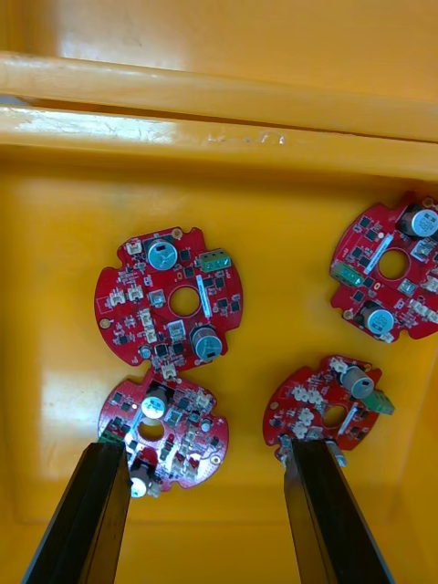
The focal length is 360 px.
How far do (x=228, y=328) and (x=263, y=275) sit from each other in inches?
1.62

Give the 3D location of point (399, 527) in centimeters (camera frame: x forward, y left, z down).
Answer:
(28.5, -15.2, 19.7)

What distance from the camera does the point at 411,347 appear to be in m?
0.251

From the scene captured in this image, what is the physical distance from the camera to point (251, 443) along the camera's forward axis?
0.266 meters

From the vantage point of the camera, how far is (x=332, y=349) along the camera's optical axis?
0.247 metres

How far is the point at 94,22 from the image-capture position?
18.6cm

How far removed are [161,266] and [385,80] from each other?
166 millimetres

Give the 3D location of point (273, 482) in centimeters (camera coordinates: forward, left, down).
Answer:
(27.8, -4.9, 15.6)

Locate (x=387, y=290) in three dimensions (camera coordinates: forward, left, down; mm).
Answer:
(229, -114, 5)

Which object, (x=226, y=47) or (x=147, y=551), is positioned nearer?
(x=226, y=47)

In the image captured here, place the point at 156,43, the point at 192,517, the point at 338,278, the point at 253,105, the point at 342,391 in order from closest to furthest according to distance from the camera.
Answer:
1. the point at 253,105
2. the point at 156,43
3. the point at 338,278
4. the point at 342,391
5. the point at 192,517

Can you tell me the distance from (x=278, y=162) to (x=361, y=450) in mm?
237

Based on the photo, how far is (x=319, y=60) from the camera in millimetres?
197

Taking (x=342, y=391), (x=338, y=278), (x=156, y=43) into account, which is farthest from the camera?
(x=342, y=391)

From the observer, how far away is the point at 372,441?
27.4cm

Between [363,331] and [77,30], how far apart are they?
0.801ft

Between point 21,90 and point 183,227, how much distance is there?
0.107 metres

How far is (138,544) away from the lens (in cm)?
26.6

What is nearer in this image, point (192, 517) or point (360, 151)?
point (360, 151)

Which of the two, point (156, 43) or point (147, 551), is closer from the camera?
point (156, 43)

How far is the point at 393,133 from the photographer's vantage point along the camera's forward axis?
150 mm

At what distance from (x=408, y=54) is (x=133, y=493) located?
32.2 cm

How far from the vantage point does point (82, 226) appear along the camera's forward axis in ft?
0.703
